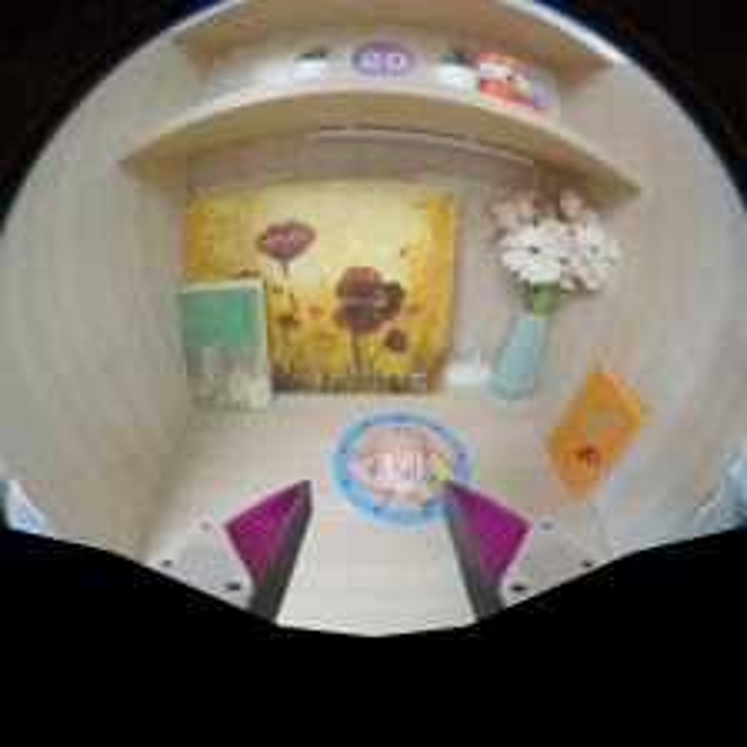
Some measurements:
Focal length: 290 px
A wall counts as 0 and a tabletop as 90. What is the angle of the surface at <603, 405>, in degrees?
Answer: 8
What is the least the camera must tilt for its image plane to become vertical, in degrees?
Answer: 37
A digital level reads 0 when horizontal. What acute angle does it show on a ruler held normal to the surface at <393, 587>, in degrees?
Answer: 90
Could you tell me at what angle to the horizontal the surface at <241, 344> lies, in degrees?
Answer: 76
